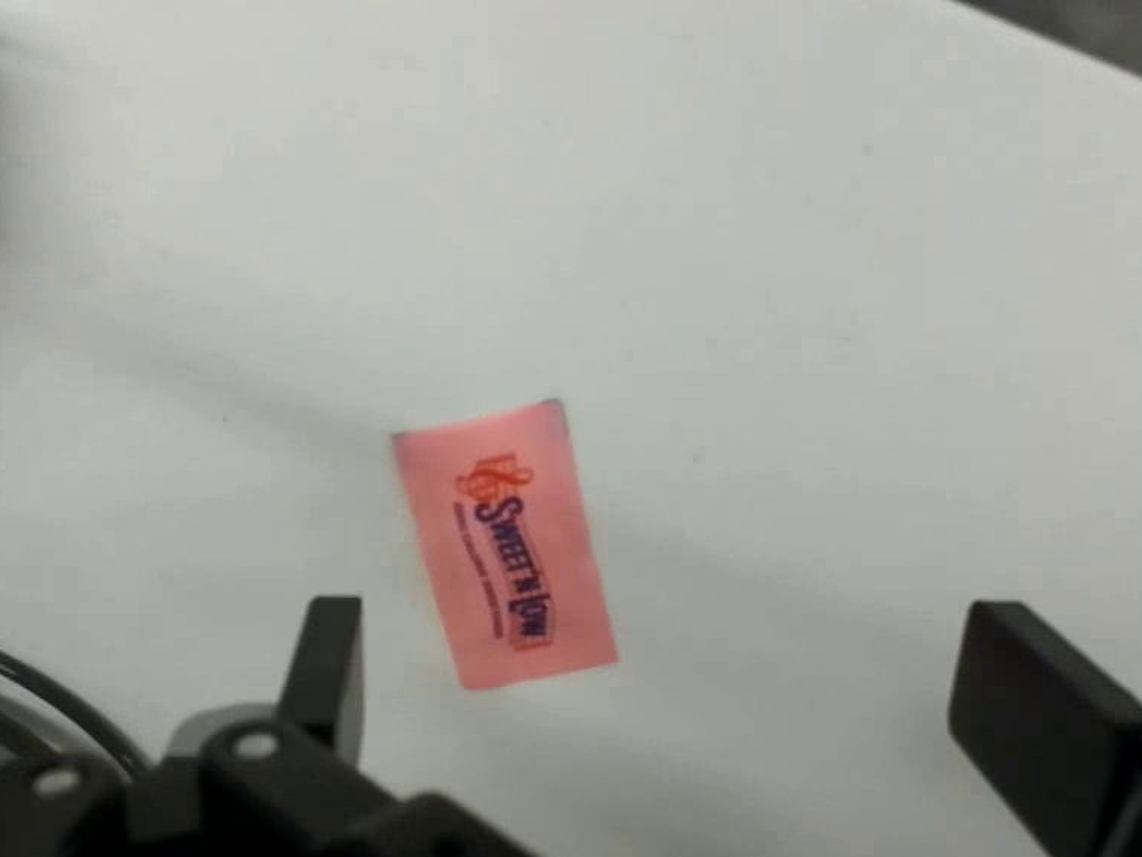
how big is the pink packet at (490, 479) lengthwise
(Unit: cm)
6.2 cm
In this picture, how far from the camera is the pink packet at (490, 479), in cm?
23.9 cm
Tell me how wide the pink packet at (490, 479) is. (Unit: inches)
1.5 in
